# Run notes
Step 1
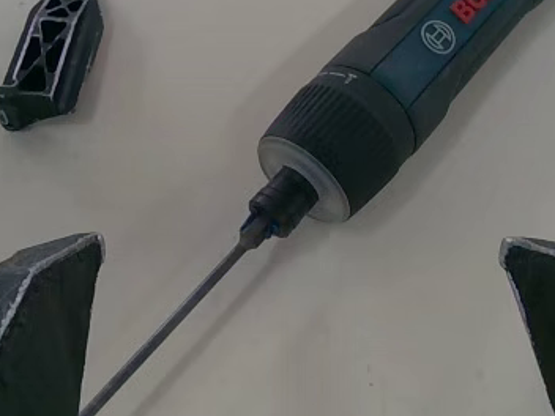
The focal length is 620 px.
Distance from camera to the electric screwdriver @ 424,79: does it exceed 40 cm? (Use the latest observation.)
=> No
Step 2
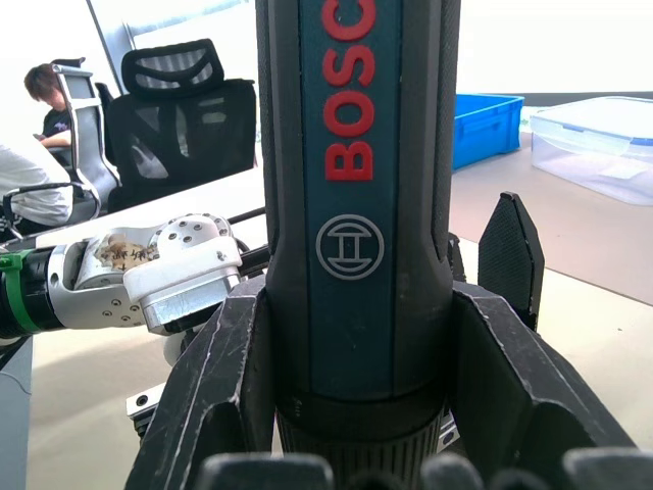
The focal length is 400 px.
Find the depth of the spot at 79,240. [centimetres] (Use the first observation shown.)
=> 9.3 cm
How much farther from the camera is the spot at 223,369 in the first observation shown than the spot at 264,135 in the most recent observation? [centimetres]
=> 9.6 cm
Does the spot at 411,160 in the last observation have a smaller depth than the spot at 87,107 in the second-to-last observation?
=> Yes
